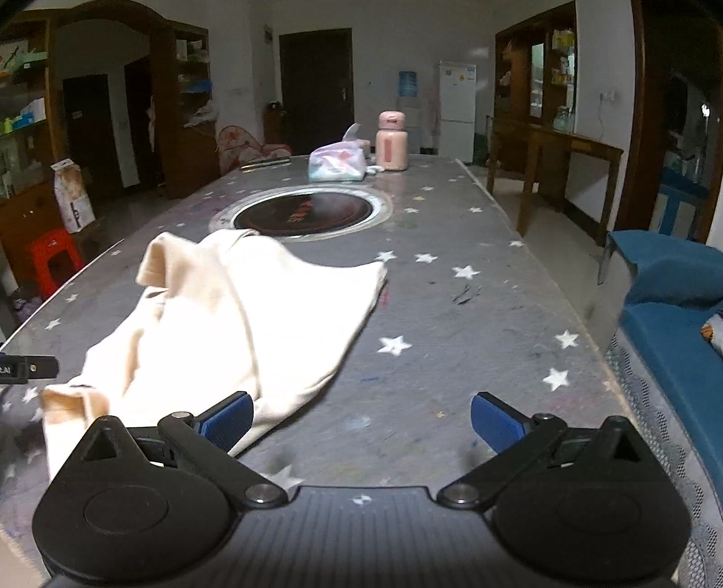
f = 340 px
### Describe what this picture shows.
A black gripper with blue pads faces a long grey table with white stars, on which lie a crumpled cream cloth, a round dark panel and a pink bottle, in a room with shelves, a fridge and a blue sofa.

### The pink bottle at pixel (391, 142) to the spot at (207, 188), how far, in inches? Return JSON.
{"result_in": 18.8}

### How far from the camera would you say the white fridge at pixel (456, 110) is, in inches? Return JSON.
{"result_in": 148.9}

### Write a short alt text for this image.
Gripper over a star-patterned table with a crumpled cream cloth in a home.

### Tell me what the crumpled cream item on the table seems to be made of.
Soft fabric

